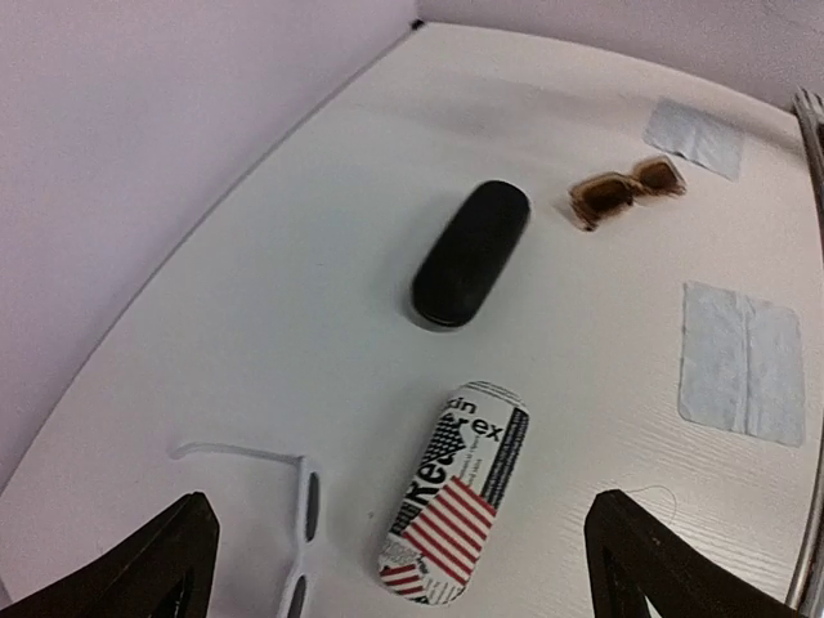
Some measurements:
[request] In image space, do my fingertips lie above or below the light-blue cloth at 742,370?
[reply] The fingertips appear below the light-blue cloth at 742,370 in the photo.
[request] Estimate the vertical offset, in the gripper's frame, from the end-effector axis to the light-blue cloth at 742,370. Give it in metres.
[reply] The gripper should go 0.09 metres down.
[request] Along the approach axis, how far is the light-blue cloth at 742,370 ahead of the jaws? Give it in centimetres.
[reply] Still 18 centimetres.
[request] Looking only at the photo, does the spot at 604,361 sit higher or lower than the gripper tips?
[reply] In the photo, the spot at 604,361 appears higher than the gripper tips.
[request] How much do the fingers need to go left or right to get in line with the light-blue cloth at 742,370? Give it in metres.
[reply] Something like 0.29 metres right.
